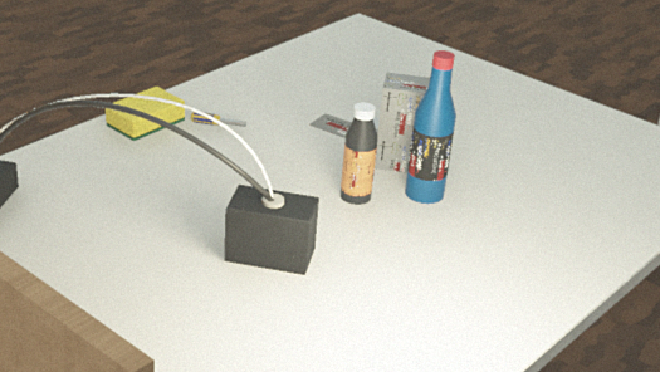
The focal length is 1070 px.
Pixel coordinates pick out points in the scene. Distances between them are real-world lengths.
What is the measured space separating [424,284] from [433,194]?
0.211 m

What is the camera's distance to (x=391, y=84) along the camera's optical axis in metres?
1.647

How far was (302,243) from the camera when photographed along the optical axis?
1419 millimetres

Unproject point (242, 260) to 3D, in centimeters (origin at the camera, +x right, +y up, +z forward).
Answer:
(-11.9, -10.2, 145.2)

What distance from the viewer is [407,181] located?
163.3cm

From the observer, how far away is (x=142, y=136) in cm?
173.7

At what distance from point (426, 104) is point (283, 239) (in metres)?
0.307

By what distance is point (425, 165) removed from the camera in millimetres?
1595

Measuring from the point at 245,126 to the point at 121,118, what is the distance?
207mm

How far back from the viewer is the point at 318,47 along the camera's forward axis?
209.9 cm

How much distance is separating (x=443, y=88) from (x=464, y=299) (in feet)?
1.025

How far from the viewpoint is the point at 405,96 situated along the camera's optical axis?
1.637 m

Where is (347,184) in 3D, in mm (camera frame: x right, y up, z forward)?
(26, 3, 1599)

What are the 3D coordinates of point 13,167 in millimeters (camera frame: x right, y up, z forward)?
(-464, 27, 1550)

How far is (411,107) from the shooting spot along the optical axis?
1.645 meters

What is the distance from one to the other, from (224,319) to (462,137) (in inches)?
25.11

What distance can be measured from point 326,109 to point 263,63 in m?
0.212

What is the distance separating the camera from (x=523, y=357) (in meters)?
1.336
